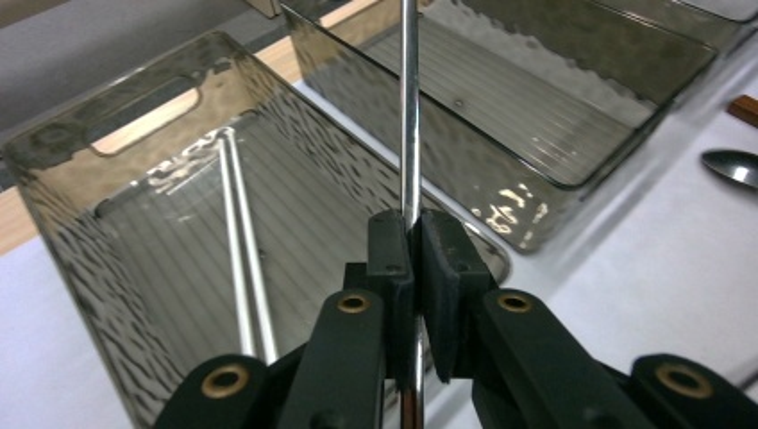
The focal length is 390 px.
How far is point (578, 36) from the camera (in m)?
0.288
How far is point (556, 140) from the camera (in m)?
0.298
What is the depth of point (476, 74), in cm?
34.4
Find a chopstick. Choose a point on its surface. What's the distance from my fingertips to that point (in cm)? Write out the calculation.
Where the fingertips would meet: pixel (411, 240), depth ~ 11.4 cm
Chopstick: pixel (249, 292), depth ~ 24.7 cm
Ahead = object depth - fingertip depth = 24.7 - 11.4 = 13.3 cm
Right of the fingertips ~ -9.2 cm
Down from the fingertips ~ 4.2 cm
Distance = sqrt(ahead**2 + right**2 + down**2) = sqrt(13.3**2 + (-9.2)**2 + 4.2**2) = 16.7 cm
